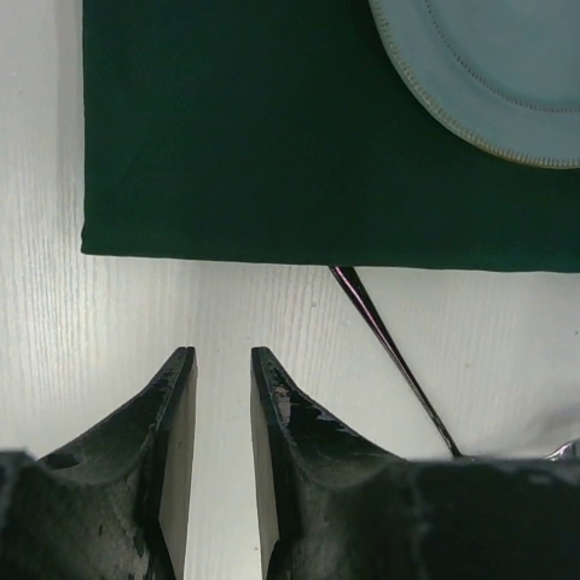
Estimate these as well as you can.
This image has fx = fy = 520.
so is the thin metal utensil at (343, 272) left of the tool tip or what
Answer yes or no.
no
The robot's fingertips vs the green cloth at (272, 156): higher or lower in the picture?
In the picture, the robot's fingertips appear lower than the green cloth at (272, 156).
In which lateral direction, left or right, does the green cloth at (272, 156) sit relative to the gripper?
Right, that's it.
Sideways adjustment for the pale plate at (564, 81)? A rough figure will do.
7 in right, roughly.
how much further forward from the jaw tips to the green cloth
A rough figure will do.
5 in or so.
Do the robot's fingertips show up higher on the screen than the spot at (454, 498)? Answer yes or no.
Yes.
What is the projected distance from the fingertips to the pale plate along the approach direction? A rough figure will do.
Around 6 in forward.
